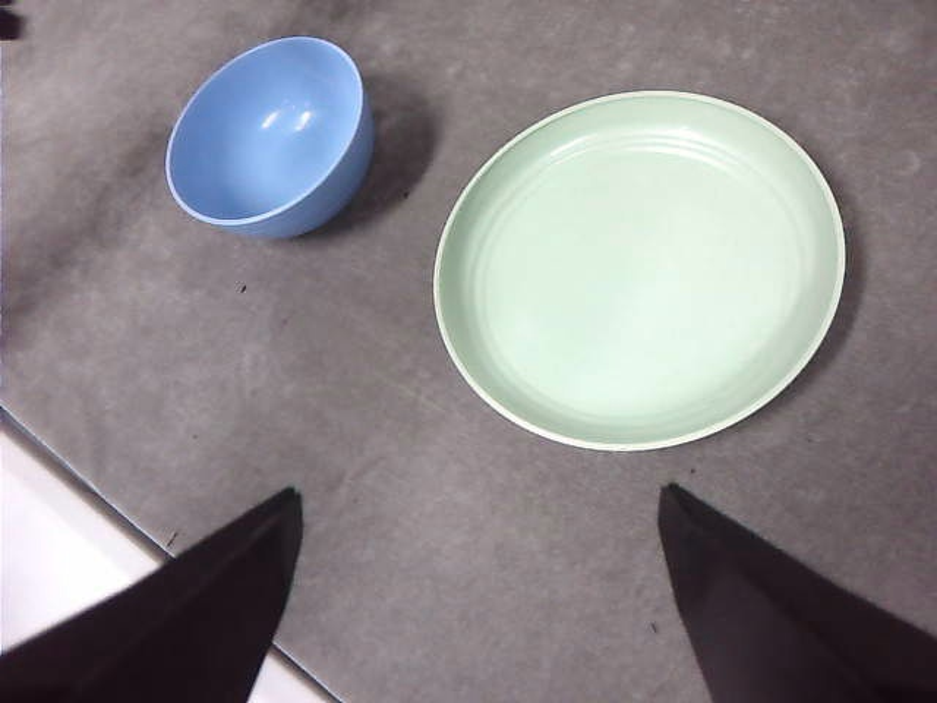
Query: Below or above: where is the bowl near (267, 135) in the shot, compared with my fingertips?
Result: Above.
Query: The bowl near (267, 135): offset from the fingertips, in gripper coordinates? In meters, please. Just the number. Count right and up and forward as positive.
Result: -0.148, 0.044, 0.378
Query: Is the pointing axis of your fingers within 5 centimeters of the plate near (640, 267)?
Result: No.
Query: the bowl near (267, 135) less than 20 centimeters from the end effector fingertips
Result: No.
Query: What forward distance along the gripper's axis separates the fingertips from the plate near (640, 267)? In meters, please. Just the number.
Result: 0.244
